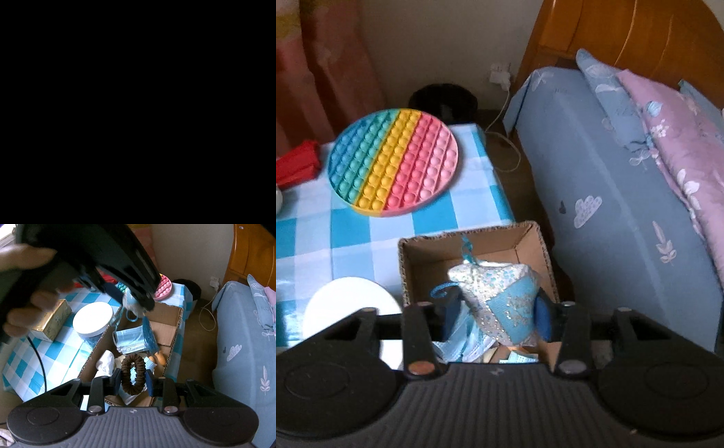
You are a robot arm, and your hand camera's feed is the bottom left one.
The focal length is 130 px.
depth reading for the point at (98, 348): 9.1 inches
the point at (86, 343) distance from lens: 11.6 inches
camera-to-point at (108, 301) distance: 15.7 inches
